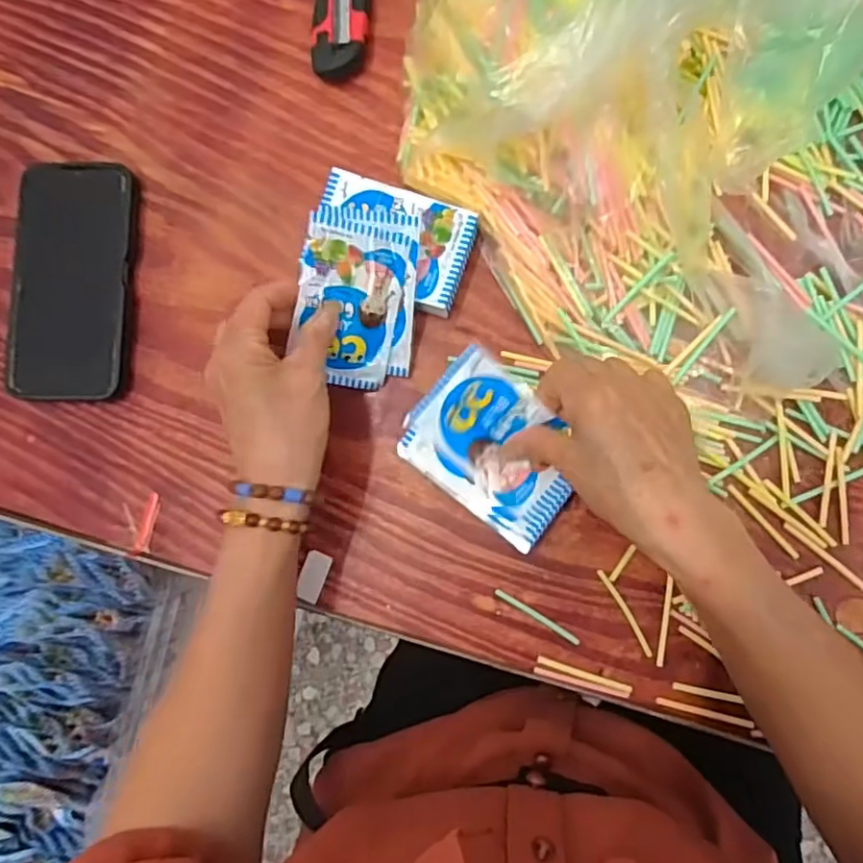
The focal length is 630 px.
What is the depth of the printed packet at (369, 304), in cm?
40.4
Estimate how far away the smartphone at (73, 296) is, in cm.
43.5
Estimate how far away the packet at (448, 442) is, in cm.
40.0
